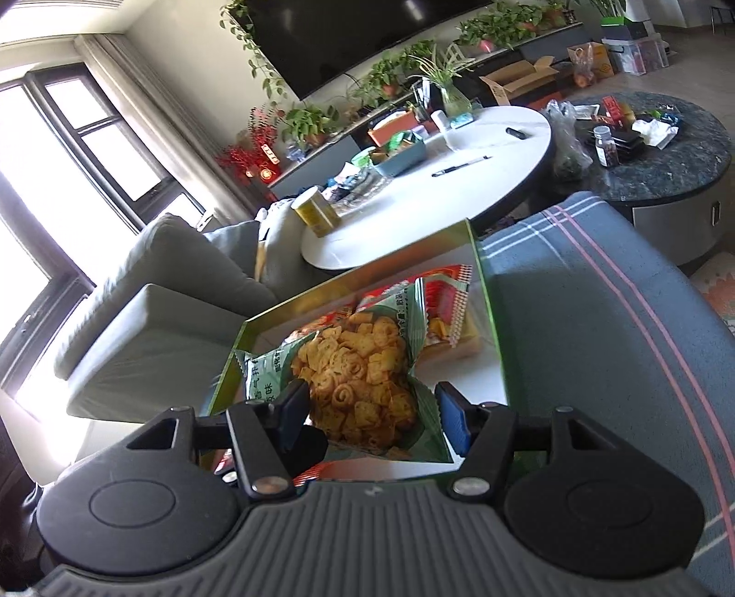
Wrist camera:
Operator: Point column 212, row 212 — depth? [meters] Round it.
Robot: 2.10m
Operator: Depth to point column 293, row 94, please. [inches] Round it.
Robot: 79in
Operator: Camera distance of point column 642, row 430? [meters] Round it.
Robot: 0.14m
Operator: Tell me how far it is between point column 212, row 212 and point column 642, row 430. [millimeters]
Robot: 2420mm
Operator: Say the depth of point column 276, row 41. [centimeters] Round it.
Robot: 173cm
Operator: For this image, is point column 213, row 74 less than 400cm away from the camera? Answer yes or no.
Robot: yes
